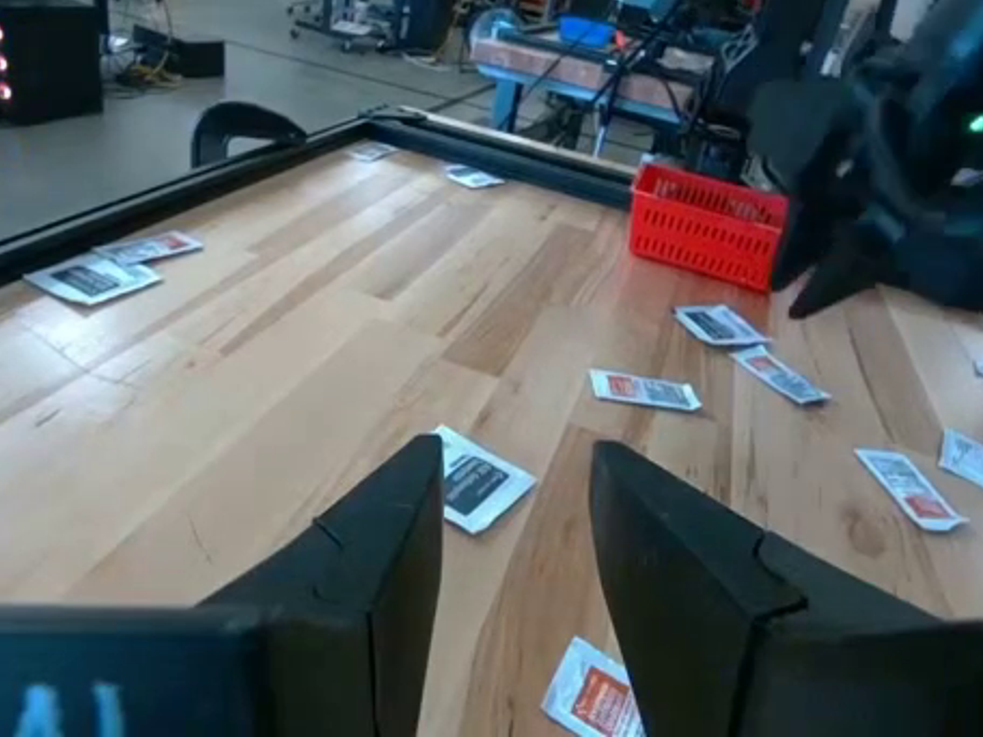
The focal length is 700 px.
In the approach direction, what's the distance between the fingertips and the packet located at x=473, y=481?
Approx. 7.5 inches.
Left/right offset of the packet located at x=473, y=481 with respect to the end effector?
Left 0.3 inches.
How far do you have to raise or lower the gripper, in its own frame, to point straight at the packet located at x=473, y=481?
Down 4.3 inches.
